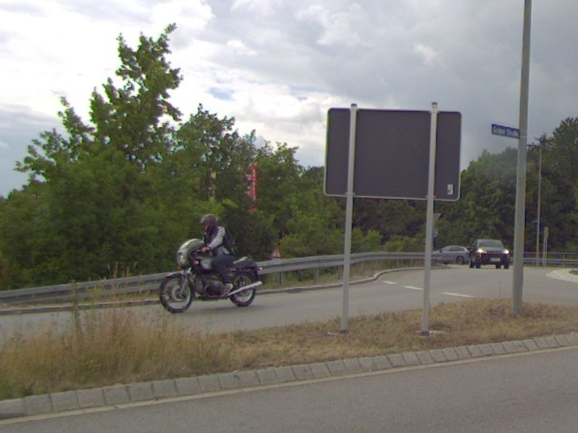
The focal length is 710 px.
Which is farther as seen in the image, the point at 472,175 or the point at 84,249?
the point at 472,175

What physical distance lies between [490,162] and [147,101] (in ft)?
150

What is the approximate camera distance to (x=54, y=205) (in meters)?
25.2

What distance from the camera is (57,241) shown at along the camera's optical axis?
82.3ft

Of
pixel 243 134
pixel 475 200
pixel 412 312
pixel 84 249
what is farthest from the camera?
pixel 243 134

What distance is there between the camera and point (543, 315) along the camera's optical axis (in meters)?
9.57

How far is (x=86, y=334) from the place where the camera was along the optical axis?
22.3ft

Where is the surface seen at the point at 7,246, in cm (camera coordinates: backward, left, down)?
(-2522, 899, 94)

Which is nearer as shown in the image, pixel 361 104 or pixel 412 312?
pixel 361 104

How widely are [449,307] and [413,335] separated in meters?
2.88

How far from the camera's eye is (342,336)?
26.8ft

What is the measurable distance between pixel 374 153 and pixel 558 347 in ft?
10.6

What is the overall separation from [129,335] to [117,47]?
81.3 feet

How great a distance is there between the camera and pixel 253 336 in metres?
8.41

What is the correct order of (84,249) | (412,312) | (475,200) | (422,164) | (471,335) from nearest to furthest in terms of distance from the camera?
(471,335)
(422,164)
(412,312)
(84,249)
(475,200)

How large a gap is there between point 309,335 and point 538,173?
62805mm

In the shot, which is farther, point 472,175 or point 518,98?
point 472,175

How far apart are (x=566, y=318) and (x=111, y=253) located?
1993cm

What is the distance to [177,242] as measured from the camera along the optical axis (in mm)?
33262

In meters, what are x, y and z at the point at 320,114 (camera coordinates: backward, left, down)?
(-9.13, -0.43, -1.26)

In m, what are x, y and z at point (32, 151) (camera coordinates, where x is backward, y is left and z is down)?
(-25.78, 8.40, -2.10)

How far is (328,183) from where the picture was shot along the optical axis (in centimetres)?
907

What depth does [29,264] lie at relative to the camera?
24783 millimetres
